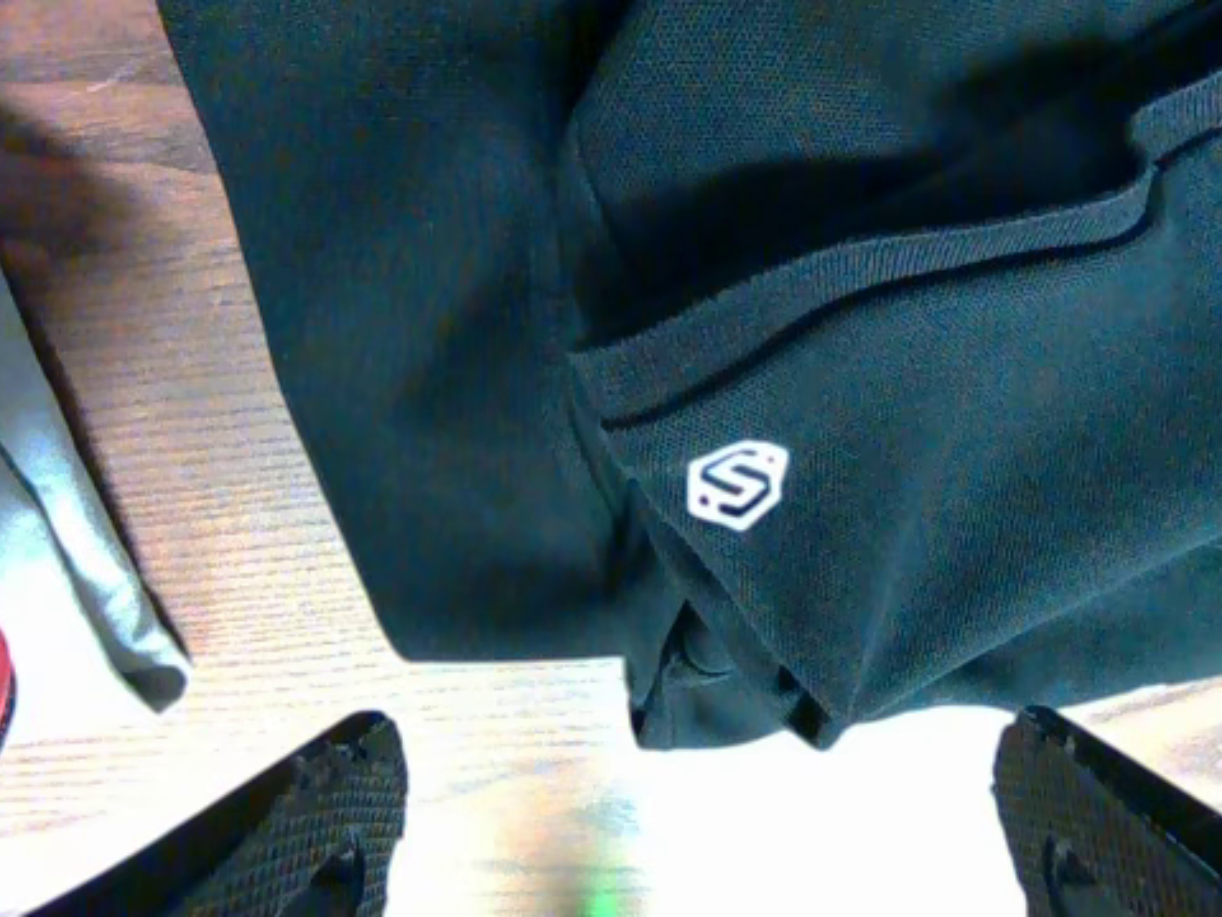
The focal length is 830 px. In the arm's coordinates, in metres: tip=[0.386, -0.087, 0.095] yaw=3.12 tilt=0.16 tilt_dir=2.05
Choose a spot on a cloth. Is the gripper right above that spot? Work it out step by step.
Cloth: pixel (892, 357)
Where the gripper would land: (673, 453)
Gap right in the image ≈ 0.039 m
Gap up in the image ≈ 0.015 m
Image right, in the arm's axes = (cos(yaw), sin(yaw)) = (cos(3.12), sin(3.12)) = (-1.000, 0.022)
Image up, in the arm's axes = (-sin(yaw), cos(yaw)) = (-0.022, -1.000)
Move = gap right * image right + gap up * image up = 0.039 * (-1.000, 0.022) + 0.015 * (-0.022, -1.000) = (-0.039, -0.014) m
Target = tip + move = (0.386, -0.087) + (-0.039, -0.014) = (0.347, -0.101) m
Distance to move = sqrt((-0.039)^2 + (-0.014)^2) = 0.041 m
Lined up (within 0.02 m)? 0.041 >= 0.02, so no
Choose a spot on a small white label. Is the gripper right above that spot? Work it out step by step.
Small white label: pixel (734, 480)
Where the gripper would land: (673, 453)
Gap right in the image ≈ 0.011 m
Gap up in the image ≈ -0.006 m
Image right, in the arm's axes = (cos(yaw), sin(yaw)) = (cos(3.12), sin(3.12)) = (-1.000, 0.022)
Image up, in the arm's axes = (-sin(yaw), cos(yaw)) = (-0.022, -1.000)
Move = gap right * image right + gap up * image up = 0.011 * (-1.000, 0.022) + (-0.006) * (-0.022, -1.000) = (-0.011, 0.006) m
Target = tip + move = (0.386, -0.087) + (-0.011, 0.006) = (0.375, -0.081) m
Distance to move = sqrt((-0.011)^2 + 0.006^2) = 0.013 m
Lined up (within 0.02 m)? 0.013 < 0.02, so yes
